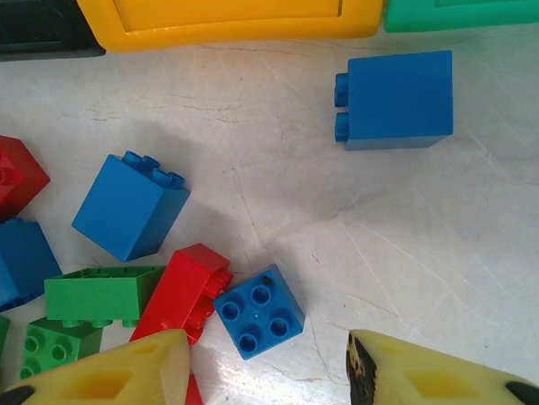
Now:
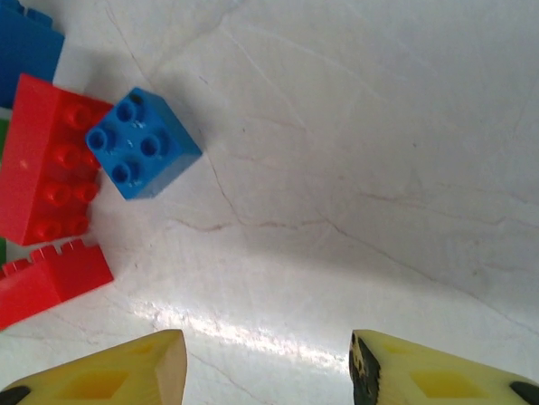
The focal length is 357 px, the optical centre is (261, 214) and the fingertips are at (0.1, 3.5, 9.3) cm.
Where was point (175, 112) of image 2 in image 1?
[286, 280]
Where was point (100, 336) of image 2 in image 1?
out of view
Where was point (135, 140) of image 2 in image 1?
[261, 315]
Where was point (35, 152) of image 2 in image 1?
[176, 318]
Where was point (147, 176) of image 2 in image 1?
[266, 345]
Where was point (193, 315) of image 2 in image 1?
out of view
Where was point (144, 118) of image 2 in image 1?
[272, 298]
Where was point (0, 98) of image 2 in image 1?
[138, 252]
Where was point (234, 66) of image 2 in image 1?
[344, 253]
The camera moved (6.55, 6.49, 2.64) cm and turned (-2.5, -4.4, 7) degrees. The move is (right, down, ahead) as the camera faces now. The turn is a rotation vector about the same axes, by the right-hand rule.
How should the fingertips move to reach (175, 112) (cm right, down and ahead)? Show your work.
Same point in image 1: (286, 280)
Lens distortion: small
With the camera's turn undone = (286, 280) rotated by (2.5, 4.4, -7) degrees = (320, 259)
Disparity in y = 259 - 112 = 147 px
Pixels from centre = 259 - 214 = 45 px
Depth = (focal length · move down - pixels from centre · move ahead) / disparity = (357 · 6.49 - 45 · 2.64) / 147 = (2316.93 - 118.8) / 147 = 2198.13 / 147 = 15.0 cm
Right of the camera = (x - centre x) · depth / focal length = (175 - 261) · 15.0 / 357 = -3.6 cm
Down from the camera = (y - centre y) · depth / focal length = (112 - 214) · 15.0 / 357 = -4.3 cm
From the fingertips = (right, down, depth) - fingertips = (-3.6, -4.3, 15.0) - (0.1, 3.5, 9.3) = (-3.7, -7.8, 5.7) cm
Between the fingers? no
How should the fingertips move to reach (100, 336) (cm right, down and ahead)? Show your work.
Same point in image 1: out of view, so can't triangulate
Depth ≈ 17.2 cm
Right of the camera = (x - centre x) · depth / focal length = (100 - 261) · 17.2 / 357 = -7.8 cm
Down from the camera = (y - centre y) · depth / focal length = (336 - 214) · 17.2 / 357 = 5.9 cm
From the fingertips = (right, down, depth) - fingertips = (-7.8, 5.9, 17.2) - (0.1, 3.5, 9.3) = (-7.9, 2.4, 7.9) cm
Between the fingers? no
